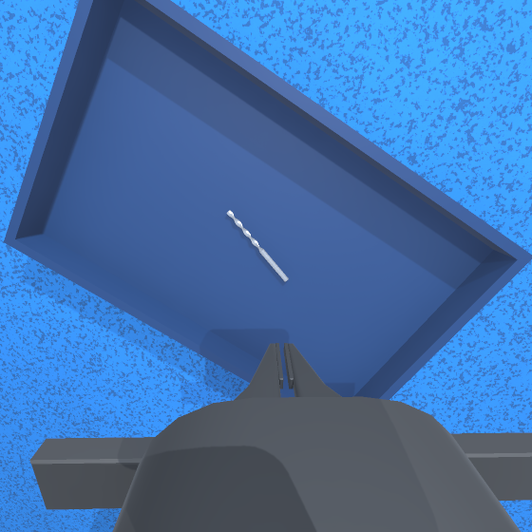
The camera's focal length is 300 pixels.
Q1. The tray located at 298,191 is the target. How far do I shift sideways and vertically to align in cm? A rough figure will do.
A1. 2 cm to the right, 5 cm up

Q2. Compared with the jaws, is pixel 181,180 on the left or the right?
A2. left

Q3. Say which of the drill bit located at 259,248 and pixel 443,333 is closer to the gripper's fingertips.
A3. the drill bit located at 259,248

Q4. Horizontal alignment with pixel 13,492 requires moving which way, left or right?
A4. left

